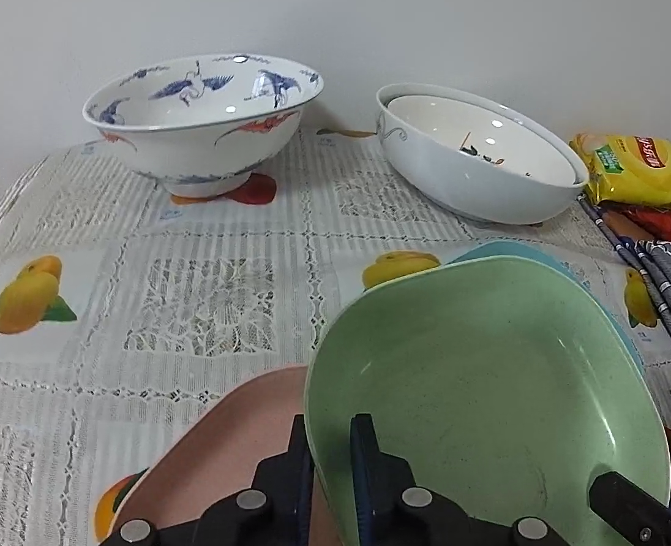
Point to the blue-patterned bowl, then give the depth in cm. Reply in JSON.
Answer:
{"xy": [202, 124], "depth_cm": 18.9}

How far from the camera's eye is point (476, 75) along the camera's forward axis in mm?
352

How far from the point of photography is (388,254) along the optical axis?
0.243 meters

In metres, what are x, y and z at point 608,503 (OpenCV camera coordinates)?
(0.108, 0.084, 0.097)

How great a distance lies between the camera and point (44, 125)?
11.88 inches

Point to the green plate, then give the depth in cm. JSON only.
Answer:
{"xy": [483, 394], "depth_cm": 13.6}

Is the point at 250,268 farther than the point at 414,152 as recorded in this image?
No

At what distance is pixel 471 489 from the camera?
115 mm

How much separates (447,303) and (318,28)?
30.2cm

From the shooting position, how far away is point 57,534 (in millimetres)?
99

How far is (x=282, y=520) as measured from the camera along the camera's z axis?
66 mm

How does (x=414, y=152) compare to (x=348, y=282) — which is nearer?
(x=348, y=282)

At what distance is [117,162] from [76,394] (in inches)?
9.24

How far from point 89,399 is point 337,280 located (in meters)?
0.152

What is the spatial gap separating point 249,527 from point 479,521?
0.050 meters

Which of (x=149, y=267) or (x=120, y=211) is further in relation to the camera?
(x=120, y=211)

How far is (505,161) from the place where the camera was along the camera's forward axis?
35.0cm

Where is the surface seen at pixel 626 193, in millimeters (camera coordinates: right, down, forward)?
(321, -103, 324)

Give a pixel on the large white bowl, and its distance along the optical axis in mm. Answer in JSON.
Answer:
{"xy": [483, 168], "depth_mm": 224}

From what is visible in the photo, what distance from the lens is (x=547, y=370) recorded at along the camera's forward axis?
14.3 centimetres
